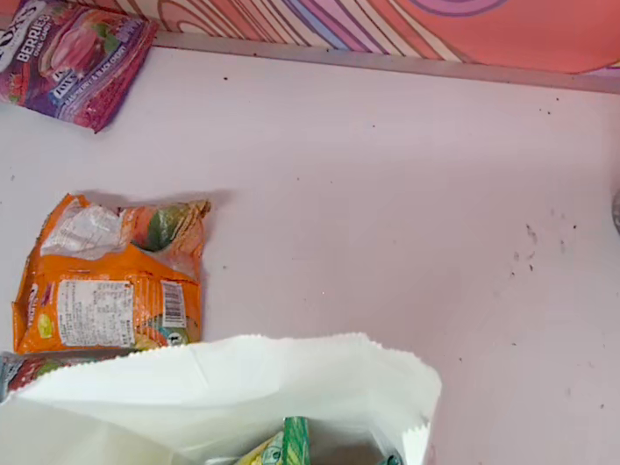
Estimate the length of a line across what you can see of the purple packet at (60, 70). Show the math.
Actual size ≈ 11.9 cm
Endpoints: (49, 116), (77, 3)
Apparent size = √((77 − 49)² + (116 − 3)²) = 116 px
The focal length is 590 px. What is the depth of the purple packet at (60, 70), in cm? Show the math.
Distance = focal length × actual size ÷ apparent size = 590 × 11.9 ÷ 116 = 60.5 cm
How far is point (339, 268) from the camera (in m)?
0.494
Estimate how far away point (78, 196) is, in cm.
50.3
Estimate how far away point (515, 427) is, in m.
0.433
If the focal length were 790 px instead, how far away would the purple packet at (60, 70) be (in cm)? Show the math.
Distance = focal length × actual size ÷ apparent size = 790 × 11.9 ÷ 116 = 81.0 cm
